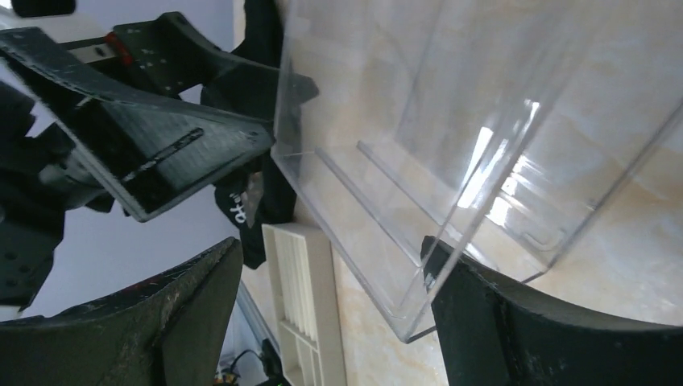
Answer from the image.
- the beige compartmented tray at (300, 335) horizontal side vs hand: Left.
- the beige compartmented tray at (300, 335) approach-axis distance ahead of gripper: 7 cm.
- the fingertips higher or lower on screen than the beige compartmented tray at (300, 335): Higher.
